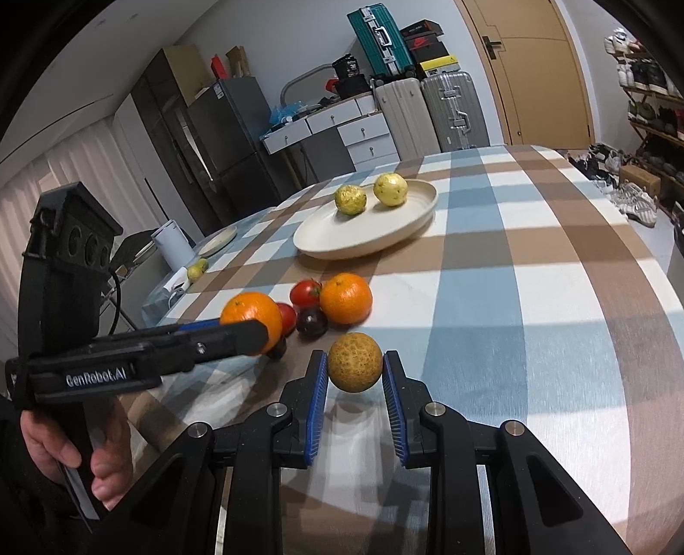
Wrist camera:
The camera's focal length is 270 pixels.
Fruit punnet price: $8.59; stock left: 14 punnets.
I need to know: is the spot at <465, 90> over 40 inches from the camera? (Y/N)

Y

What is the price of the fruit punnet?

$8.59

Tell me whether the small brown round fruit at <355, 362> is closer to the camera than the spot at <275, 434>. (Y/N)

N

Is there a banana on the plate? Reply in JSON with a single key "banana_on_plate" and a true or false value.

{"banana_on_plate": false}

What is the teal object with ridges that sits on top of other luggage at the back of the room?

It is a teal hard-shell suitcase.

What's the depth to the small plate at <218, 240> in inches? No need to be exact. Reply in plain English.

I'd estimate 41 inches.

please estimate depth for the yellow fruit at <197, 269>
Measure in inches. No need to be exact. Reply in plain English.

31 inches or so.

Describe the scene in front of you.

A table with a checked cloth holds several small round fruits, with a pale plate carrying two yellow-green ones further back. A black gripper has a small brownish round fruit between its blue-edged jaws, and a hand holds another black gripper device on the left. Behind the table are suitcases, drawers, a dark fridge, a wooden door and shelves of shoes.

